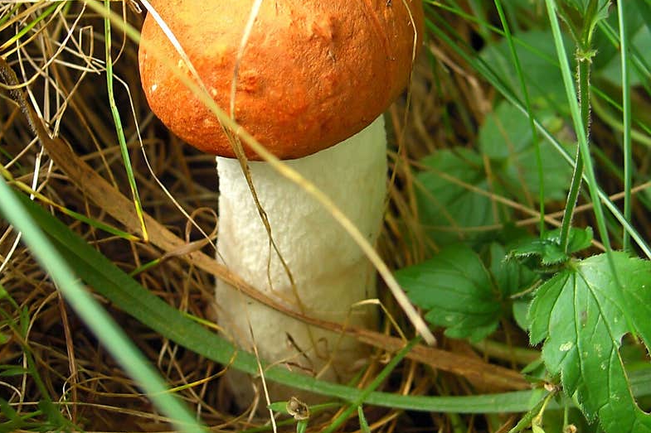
<question>From the camera's point of view, is the mushroom more than 40 centimeters away?</question>
<answer>no</answer>
<question>In this picture, how far from the camera is the small plant stem at column 583, row 107?</question>
<answer>about 25.3 centimeters</answer>
<question>Distance, the white mushroom stem at column 304, row 257 to the mushroom at column 293, row 109?</question>
<answer>about 5.6 centimeters</answer>
<question>How far from the orange mushroom cap at column 293, row 32 is the serrated green leaf at column 455, row 292?</question>
<answer>about 8.6 centimeters</answer>
<question>How far away does point column 279, row 73 sit from the point where this was shot?</question>
<answer>about 25.8 centimeters</answer>
<question>Need to know the nearer one: point column 284, row 69 or the white mushroom stem at column 304, row 257.</question>
<answer>point column 284, row 69</answer>
